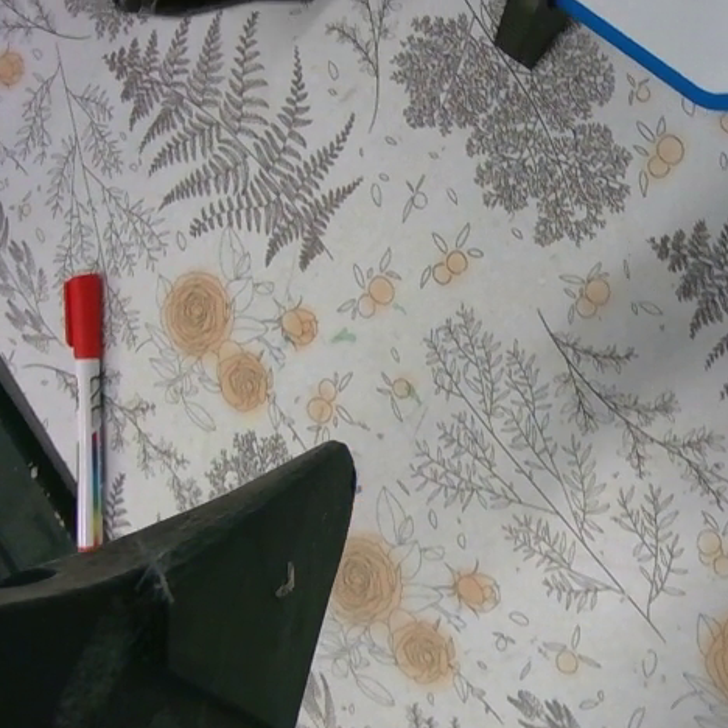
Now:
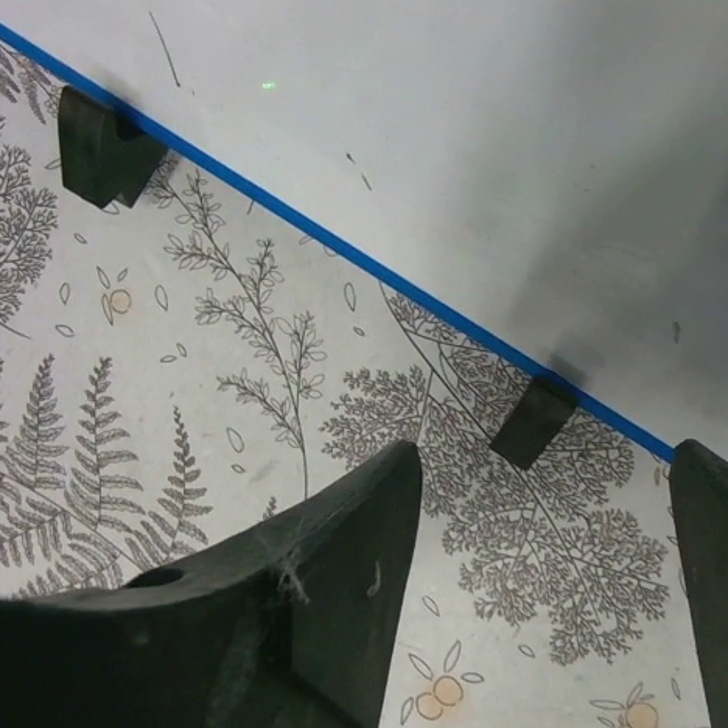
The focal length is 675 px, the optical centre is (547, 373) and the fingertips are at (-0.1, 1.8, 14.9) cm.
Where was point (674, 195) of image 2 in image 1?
out of view
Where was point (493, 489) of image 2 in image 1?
[507, 107]
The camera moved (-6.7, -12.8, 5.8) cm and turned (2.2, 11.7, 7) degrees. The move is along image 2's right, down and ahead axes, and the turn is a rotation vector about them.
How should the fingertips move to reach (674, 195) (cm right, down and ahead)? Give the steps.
Match in image 1: out of view, so can't triangulate
Depth ≈ 14.0 cm
Right of the camera = (x - centre x) * depth / focal length = (674 - 547) * 14.0 / 675 = 2.6 cm
Down from the camera = (y - centre y) * depth / focal length = (195 - 373) * 14.0 / 675 = -3.7 cm
Offset = (right, down, depth) - fingertips = (2.6, -3.7, 14.0) - (-0.1, 1.8, 14.9) = (2.7, -5.5, -0.9) cm
If I closed now, would that point be between the fingertips? no
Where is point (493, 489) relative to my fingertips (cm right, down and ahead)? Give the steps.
Match in image 1: (507, 107)
Lens distortion: small
Corrected for the turn = (507, 107) rotated by (-2.2, -11.7, -7) degrees = (335, 142)
Disparity in y = 142 - 489 = -347 px
Pixels from centre = 142 - 373 = -231 px
Depth = (focal length * move down - pixels from centre * move ahead) / disparity = (675 * (-12.8) - (-231) * 5.8) / (-347) = (-8640 - (-1339.8)) / (-347) = -7300.2 / (-347) = 21.0 cm
Right of the camera = (x - centre x) * depth / focal length = (493 - 547) * 21.0 / 675 = -1.7 cm
Down from the camera = (y - centre y) * depth / focal length = (489 - 373) * 21.0 / 675 = 3.6 cm
Offset = (right, down, depth) - fingertips = (-1.7, 3.6, 21.0) - (-0.1, 1.8, 14.9) = (-1.6, 1.8, 6.1) cm
If I closed now, would that point be between the fingertips? no
